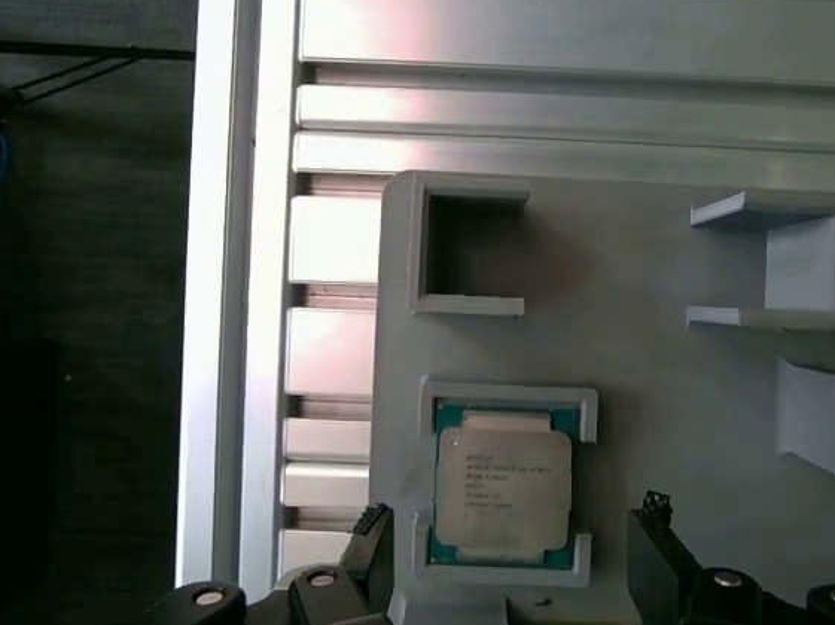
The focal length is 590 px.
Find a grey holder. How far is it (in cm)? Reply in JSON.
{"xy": [808, 240], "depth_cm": 18.0}
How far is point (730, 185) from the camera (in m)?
0.211
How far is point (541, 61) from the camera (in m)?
0.210
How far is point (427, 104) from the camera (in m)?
0.211
